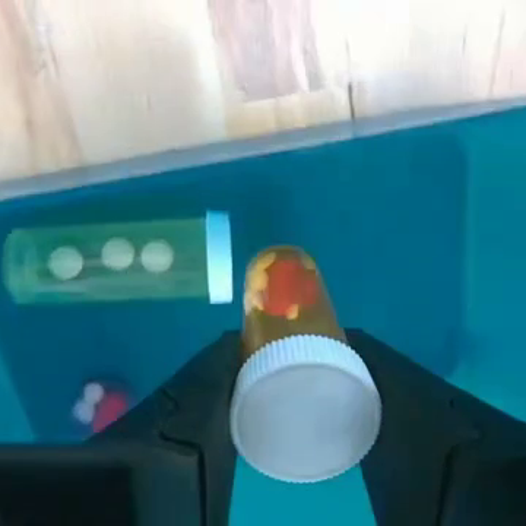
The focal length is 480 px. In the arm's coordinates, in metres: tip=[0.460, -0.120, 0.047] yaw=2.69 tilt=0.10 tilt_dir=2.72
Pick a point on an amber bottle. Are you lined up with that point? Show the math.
Amber bottle: at (285, 294)
Going straight down, the gripper lands at: (295, 346)
Gap right in the picture ≈ -0.004 m
Gap up in the picture ≈ 0.016 m
Picture right, in the arm's axes = (cos(yaw), sin(yaw)) = (cos(2.69), sin(2.69)) = (-0.900, 0.436)
Picture up, in the arm's axes = (-sin(yaw), cos(yaw)) = (-0.436, -0.900)
Move = gap right · picture right + gap up · picture up = -0.004 · (-0.900, 0.436) + 0.016 · (-0.436, -0.900) = (-0.003, -0.016) m
New position = tip + move = (0.460, -0.120) + (-0.003, -0.016) = (0.457, -0.136) m
Length of the move = √((-0.003)² + (-0.016)²) = 0.016 m
Lined up (within 0.02 m)? 0.016 < 0.02, so yes
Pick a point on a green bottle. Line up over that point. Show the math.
Green bottle: at (119, 260)
Going straight down, the gripper lands at: (295, 346)
Gap right in the picture ≈ -0.046 m
Gap up in the picture ≈ 0.007 m
Picture right, in the arm's axes = (cos(yaw), sin(yaw)) = (cos(2.69), sin(2.69)) = (-0.900, 0.436)
Picture up, in the arm's axes = (-sin(yaw), cos(yaw)) = (-0.436, -0.900)
Move = gap right · picture right + gap up · picture up = -0.046 · (-0.900, 0.436) + 0.007 · (-0.436, -0.900) = (0.038, -0.026) m
New position = tip + move = (0.460, -0.120) + (0.038, -0.026) = (0.498, -0.146) m
Length of the move = √(0.038² + (-0.026)²) = 0.046 m
Lined up before moving (within 0.02 m)? 0.046 ≥ 0.02, so no
